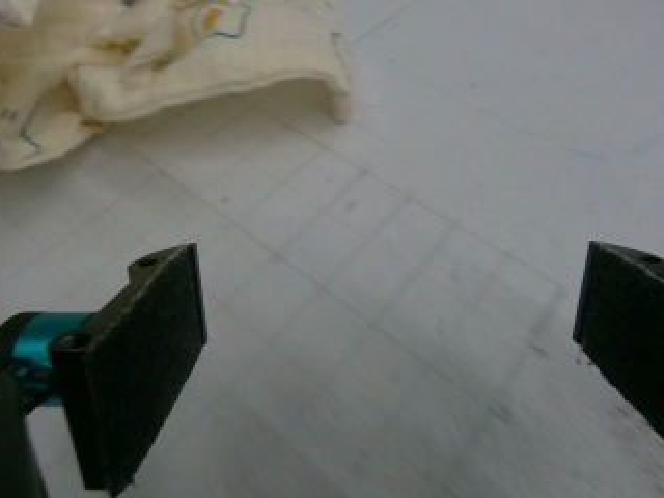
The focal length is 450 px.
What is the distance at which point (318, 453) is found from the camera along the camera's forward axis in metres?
0.114

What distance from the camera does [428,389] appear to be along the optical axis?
0.122m

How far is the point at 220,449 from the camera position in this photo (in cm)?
11.5

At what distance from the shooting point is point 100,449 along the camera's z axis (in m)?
0.065

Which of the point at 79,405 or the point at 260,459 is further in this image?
the point at 260,459

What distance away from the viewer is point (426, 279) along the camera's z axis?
0.142 metres

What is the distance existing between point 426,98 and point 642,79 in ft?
0.328

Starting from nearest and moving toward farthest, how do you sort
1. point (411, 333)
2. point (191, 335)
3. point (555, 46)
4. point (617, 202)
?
point (191, 335)
point (411, 333)
point (617, 202)
point (555, 46)

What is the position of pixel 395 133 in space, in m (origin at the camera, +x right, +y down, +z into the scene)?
(0.025, -0.046, 0.178)

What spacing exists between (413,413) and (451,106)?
127 mm

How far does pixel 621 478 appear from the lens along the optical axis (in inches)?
4.32

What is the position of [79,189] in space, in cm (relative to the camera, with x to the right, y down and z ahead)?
(-9.0, -2.1, 16.3)

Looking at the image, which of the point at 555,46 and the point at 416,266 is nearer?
the point at 416,266

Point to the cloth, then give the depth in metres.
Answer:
(111, 61), 0.177 metres

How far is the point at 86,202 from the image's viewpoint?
0.160 metres

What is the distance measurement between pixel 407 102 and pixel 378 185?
0.160 ft

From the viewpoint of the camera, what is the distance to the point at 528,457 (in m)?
0.113

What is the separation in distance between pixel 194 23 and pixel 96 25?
45mm
